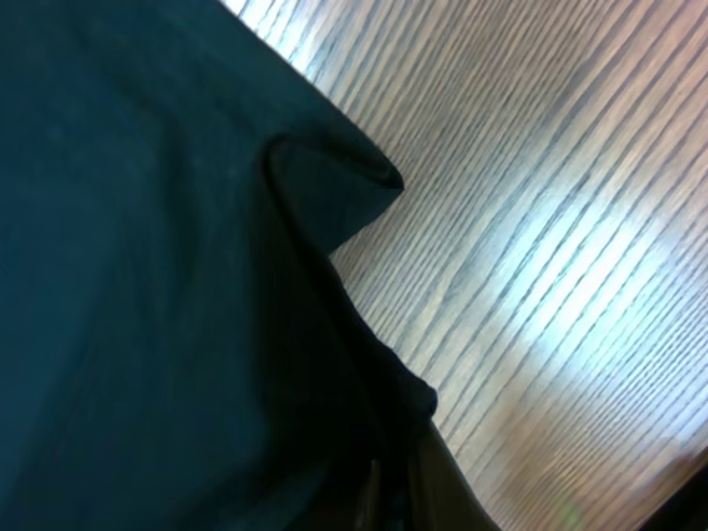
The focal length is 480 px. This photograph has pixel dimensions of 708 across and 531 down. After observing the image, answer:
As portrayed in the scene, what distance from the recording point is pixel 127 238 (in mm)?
230

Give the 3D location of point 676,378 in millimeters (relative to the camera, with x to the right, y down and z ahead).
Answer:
(172, 60, 240)

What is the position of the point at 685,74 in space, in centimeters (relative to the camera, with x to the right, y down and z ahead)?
(13.6, -7.9, 18.5)

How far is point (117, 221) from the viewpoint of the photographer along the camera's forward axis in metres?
0.228

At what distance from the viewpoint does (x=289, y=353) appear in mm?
247

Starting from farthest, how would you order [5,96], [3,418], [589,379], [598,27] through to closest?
[3,418] > [589,379] > [5,96] > [598,27]

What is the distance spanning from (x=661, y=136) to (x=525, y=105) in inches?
2.45

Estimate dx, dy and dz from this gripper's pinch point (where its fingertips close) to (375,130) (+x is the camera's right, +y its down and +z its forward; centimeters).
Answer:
(0.2, -9.0, 10.4)

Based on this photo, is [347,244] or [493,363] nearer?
[347,244]

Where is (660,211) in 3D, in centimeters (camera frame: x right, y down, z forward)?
(14.0, -2.5, 20.7)

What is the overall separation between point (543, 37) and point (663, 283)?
0.130 metres

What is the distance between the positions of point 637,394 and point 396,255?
15.4 cm

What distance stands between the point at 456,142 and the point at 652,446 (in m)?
0.208

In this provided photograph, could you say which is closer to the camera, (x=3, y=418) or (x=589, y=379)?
(x=589, y=379)

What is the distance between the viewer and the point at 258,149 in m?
0.213

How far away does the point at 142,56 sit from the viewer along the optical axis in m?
0.201

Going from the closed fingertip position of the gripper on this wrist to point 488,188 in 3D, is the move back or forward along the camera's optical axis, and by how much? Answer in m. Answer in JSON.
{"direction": "forward", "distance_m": 0.111}

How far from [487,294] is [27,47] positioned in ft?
0.728

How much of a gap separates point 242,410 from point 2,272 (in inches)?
5.20

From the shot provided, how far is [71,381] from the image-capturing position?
257mm

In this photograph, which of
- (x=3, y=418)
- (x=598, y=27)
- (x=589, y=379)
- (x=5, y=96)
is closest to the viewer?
(x=598, y=27)

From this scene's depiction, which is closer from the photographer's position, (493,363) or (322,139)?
(322,139)

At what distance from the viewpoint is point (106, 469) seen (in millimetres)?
272

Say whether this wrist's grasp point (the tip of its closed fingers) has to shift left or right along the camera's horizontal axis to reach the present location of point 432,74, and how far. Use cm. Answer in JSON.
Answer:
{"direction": "right", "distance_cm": 2.4}

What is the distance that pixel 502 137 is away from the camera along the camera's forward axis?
0.197 metres

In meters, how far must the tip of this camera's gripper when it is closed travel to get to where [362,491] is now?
0.033

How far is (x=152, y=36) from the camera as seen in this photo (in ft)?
0.649
